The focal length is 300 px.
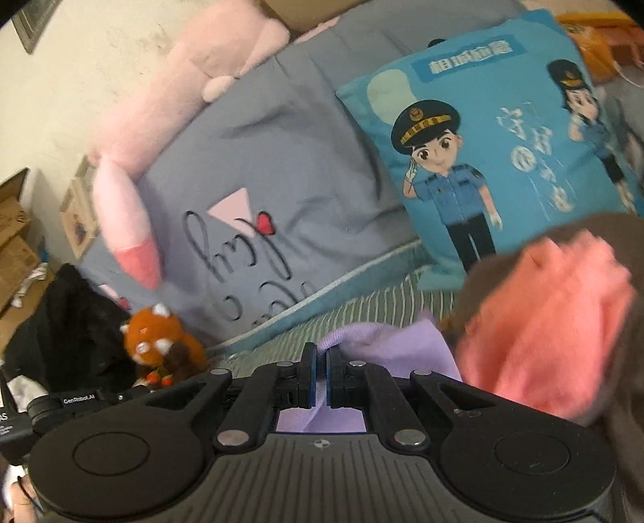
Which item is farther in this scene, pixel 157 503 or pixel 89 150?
pixel 89 150

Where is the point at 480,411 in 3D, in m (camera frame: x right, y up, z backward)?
(0.038, -0.032, -0.060)

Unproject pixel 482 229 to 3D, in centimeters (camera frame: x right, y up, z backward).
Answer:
(19.5, 6.2, -32.6)

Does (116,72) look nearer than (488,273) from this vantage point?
No

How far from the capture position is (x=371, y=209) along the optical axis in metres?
0.49

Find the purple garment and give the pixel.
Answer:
(387,346)

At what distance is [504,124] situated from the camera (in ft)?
0.93

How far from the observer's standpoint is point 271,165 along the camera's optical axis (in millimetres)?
501

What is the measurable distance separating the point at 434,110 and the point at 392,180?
127 millimetres

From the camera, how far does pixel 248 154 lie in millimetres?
501

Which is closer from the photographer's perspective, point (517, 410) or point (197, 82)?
point (517, 410)

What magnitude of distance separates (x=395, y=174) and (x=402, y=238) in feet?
0.41

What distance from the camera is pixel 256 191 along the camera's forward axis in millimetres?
530

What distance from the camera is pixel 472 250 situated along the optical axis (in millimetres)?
342

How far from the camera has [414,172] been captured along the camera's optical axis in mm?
372

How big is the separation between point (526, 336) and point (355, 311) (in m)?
0.31

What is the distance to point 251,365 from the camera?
0.58m

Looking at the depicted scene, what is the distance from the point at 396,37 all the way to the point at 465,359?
480 millimetres
